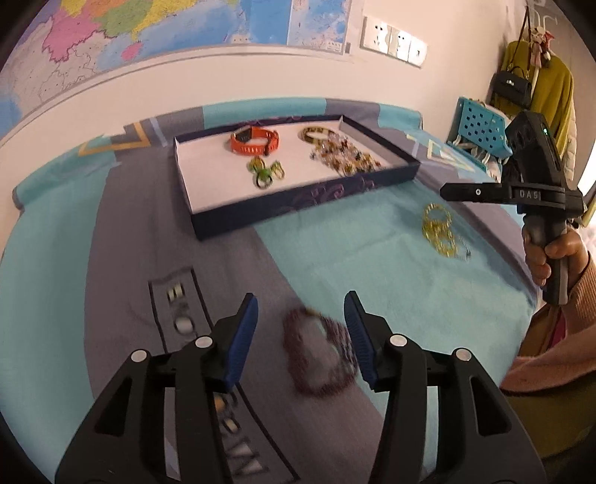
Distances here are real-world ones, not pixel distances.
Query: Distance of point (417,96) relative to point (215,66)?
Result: 582 mm
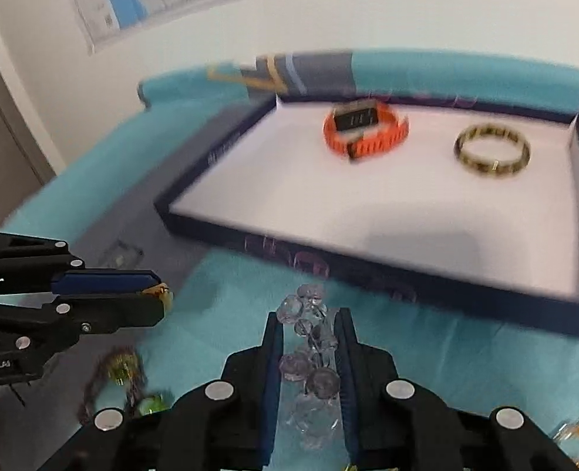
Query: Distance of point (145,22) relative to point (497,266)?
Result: 635 mm
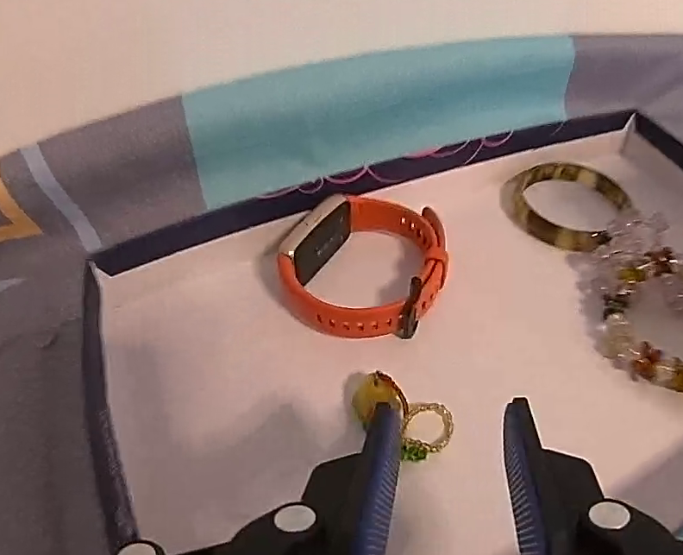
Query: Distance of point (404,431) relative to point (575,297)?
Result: 95 mm
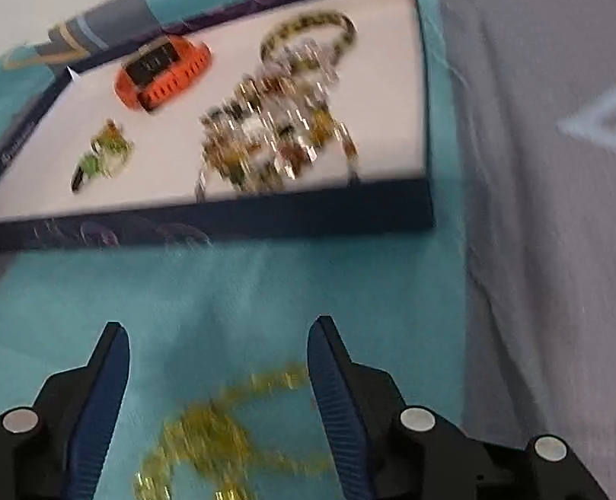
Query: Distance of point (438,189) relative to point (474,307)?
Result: 54 mm
